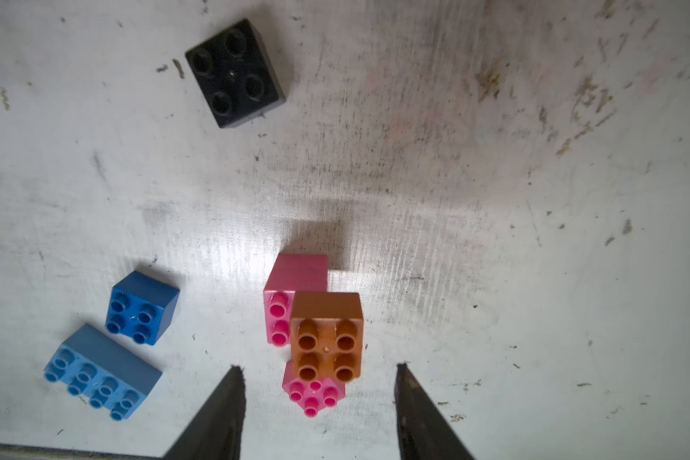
> In a depth image where larger numbers mean farther from the camera, which would have the smaller value, the pink brick at x=318, y=394 or the orange lego brick at x=326, y=315?
A. the pink brick B. the orange lego brick
B. the orange lego brick
> Using top-left origin pixel coordinates, which of the orange lego brick at x=326, y=315 or the pink brick at x=318, y=394 has the maximum vertical coordinate?
A. the pink brick B. the orange lego brick
A. the pink brick
> Trimming the picture strip by strip from its top, does the orange lego brick at x=326, y=315 survive longer than the pink brick at x=318, y=394?
A. no B. yes
A. no
> Would the orange lego brick at x=326, y=315 lead if the orange lego brick at x=326, y=315 and the pink brick at x=318, y=394 got reeled in toward the camera together?
A. yes B. no
A. yes
